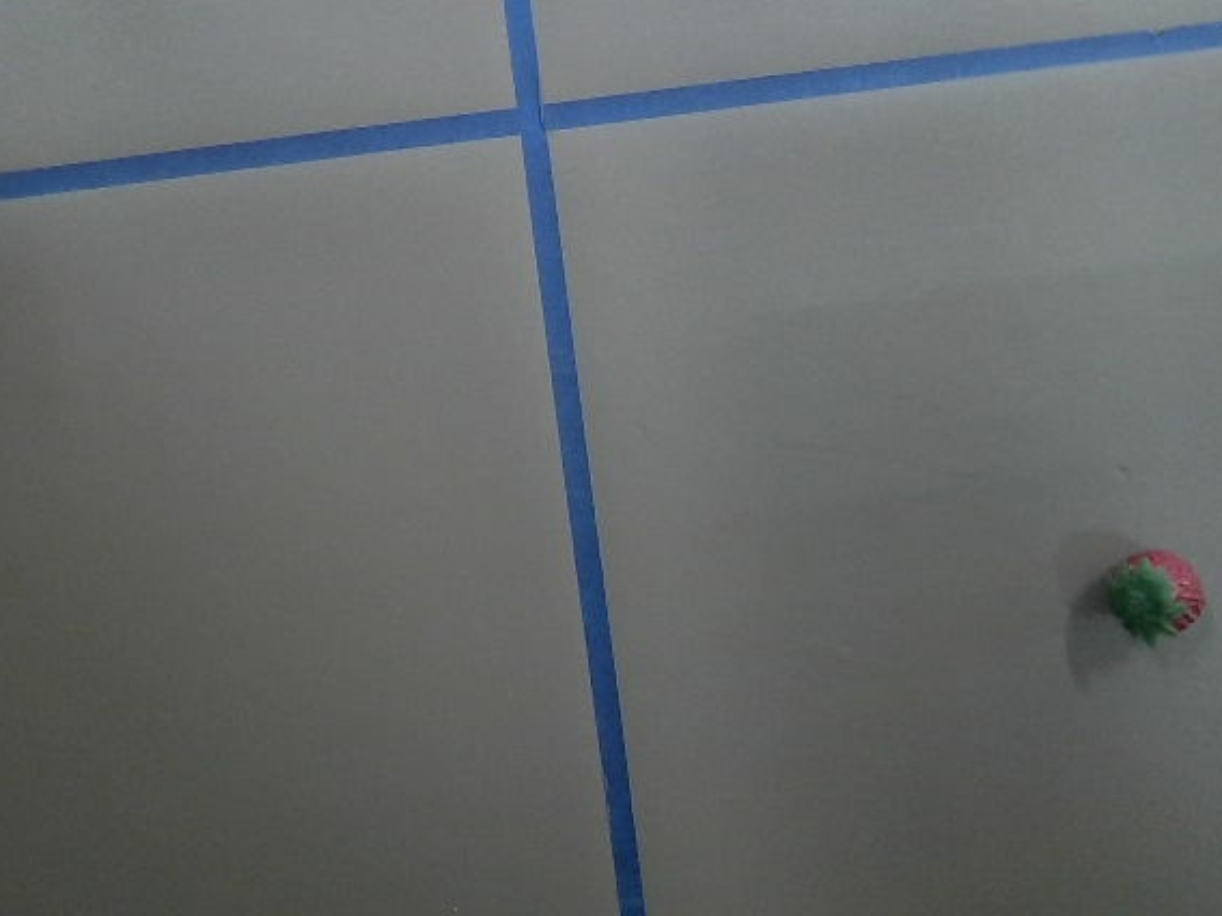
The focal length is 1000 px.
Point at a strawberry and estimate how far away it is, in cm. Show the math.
Location: (1154, 587)
Edges: (1136, 554), (1175, 633)
Apparent span = √((1175 - 1136)² + (633 - 554)²) = 88 px
True span ≈ 3.0 cm
Distance = focal length · true span / apparent span = 1000 · 3.0 / 88 = 34.1 cm
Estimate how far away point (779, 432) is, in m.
0.378
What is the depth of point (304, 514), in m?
0.376
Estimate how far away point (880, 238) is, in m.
0.376
